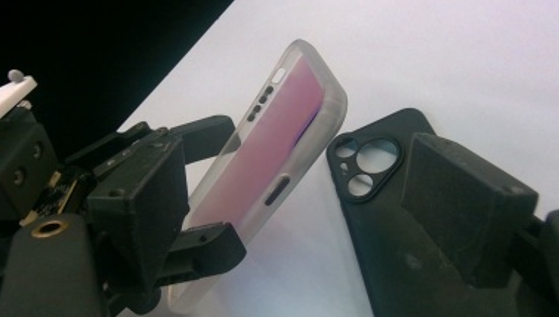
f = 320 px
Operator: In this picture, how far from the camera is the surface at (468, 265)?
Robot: 7.9 centimeters
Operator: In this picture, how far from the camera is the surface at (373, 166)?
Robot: 23.8 centimeters
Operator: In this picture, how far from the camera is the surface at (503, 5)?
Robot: 26.6 centimeters
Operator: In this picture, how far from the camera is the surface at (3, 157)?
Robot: 14.4 centimeters
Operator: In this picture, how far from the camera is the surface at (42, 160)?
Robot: 16.6 centimeters
